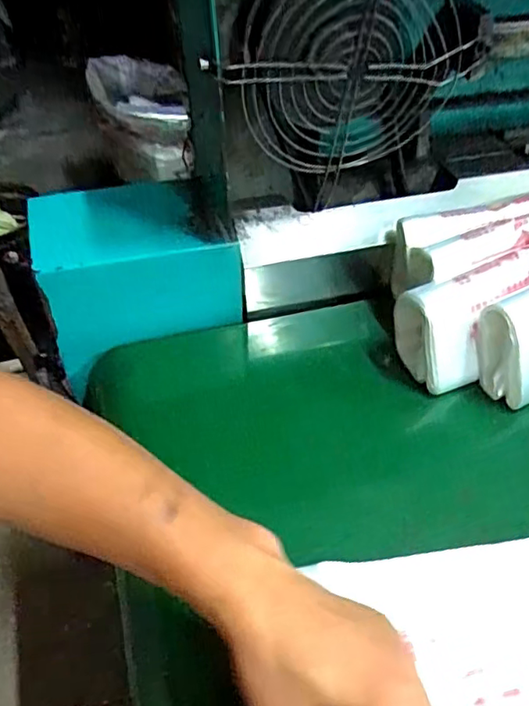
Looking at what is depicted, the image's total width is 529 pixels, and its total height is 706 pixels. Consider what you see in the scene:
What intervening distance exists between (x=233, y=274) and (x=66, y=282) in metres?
0.140

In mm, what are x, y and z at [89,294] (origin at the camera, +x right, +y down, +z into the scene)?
(-146, -47, 512)

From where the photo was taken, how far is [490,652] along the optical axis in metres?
0.315

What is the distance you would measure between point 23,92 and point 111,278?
2.279m

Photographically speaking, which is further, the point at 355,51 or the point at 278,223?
the point at 278,223

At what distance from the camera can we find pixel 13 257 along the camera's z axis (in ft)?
4.262

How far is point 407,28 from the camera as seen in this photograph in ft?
1.452

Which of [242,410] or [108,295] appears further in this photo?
[242,410]

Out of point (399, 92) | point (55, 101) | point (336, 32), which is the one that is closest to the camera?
point (336, 32)

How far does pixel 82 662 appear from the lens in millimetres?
976

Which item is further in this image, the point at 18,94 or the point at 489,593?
the point at 18,94

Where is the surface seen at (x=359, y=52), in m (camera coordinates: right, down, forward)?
(0.069, -0.211, 0.432)

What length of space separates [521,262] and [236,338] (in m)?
0.268

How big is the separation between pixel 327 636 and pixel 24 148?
2588 mm

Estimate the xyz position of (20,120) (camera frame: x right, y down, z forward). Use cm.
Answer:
(-93.2, -88.5, 243.2)

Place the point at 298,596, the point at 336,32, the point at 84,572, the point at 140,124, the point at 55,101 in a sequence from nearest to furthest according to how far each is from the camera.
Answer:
1. the point at 298,596
2. the point at 336,32
3. the point at 84,572
4. the point at 140,124
5. the point at 55,101

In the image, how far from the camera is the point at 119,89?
71.86 inches

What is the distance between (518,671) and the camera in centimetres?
30.5

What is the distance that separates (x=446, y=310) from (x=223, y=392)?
0.768 feet

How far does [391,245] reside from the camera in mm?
561

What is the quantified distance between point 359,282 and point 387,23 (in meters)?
0.223

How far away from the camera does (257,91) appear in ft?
1.429

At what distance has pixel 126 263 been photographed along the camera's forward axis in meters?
0.501
